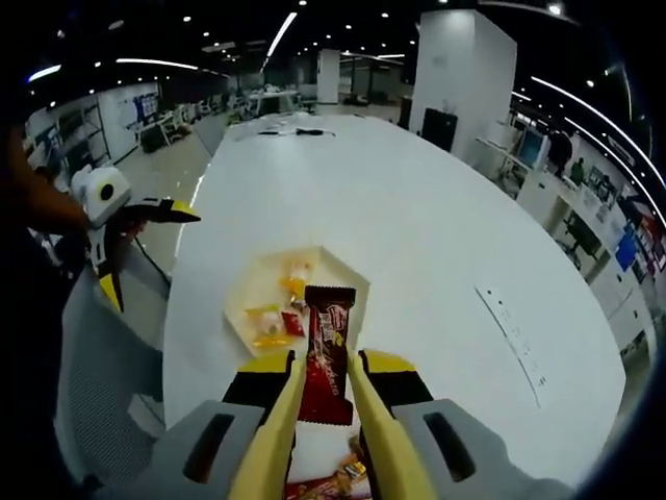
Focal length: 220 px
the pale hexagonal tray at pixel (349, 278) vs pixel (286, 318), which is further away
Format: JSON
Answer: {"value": "pale hexagonal tray at pixel (349, 278)"}
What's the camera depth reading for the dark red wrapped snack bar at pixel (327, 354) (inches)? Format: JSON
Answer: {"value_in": 5}
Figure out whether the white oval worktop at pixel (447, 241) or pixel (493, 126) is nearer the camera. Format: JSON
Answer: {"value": "white oval worktop at pixel (447, 241)"}
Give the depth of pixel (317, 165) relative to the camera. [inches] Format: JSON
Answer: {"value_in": 28}
